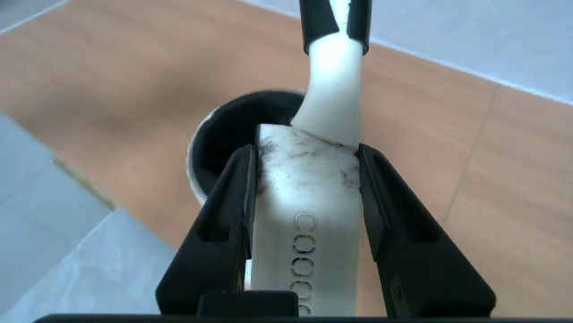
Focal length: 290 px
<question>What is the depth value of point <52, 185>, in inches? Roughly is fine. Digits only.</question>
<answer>39</answer>
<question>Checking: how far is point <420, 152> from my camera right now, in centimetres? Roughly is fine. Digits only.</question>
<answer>50</answer>
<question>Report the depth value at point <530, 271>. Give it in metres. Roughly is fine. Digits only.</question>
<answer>0.38</answer>
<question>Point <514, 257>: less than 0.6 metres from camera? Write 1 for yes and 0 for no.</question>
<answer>1</answer>
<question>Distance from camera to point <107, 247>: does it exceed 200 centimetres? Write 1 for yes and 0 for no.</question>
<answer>0</answer>
